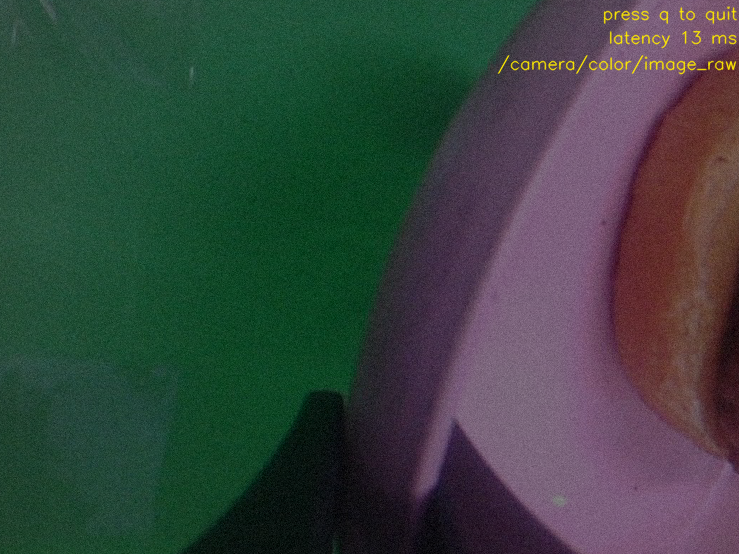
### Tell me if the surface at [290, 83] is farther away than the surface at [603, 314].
Yes.

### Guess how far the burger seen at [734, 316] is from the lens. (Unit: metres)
About 0.142 meters.

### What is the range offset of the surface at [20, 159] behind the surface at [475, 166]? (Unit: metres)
About 0.098 meters.

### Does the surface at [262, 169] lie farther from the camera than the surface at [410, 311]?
Yes.

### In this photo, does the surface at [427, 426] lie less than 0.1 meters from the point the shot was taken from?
Yes.

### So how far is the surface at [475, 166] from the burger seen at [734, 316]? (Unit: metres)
About 0.082 meters.

